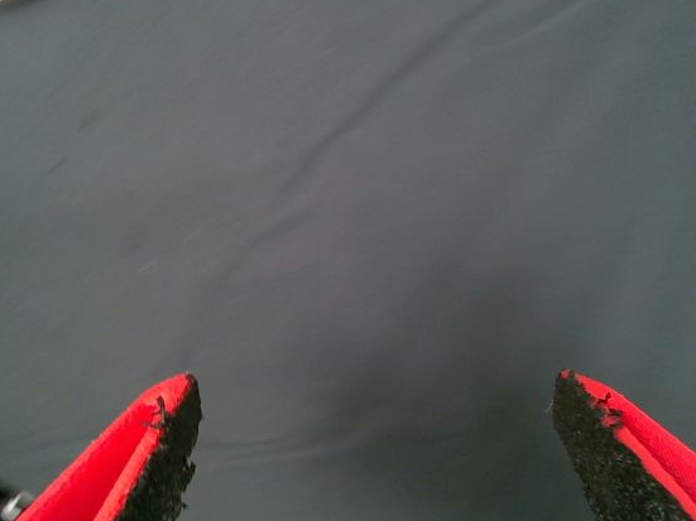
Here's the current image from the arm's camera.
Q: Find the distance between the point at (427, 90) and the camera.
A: 19.4 cm
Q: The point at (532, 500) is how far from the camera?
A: 20.9 cm
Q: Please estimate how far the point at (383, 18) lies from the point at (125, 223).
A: 13.4 cm
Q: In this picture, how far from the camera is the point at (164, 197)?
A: 20.2 cm
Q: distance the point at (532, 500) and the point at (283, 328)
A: 13.1 cm
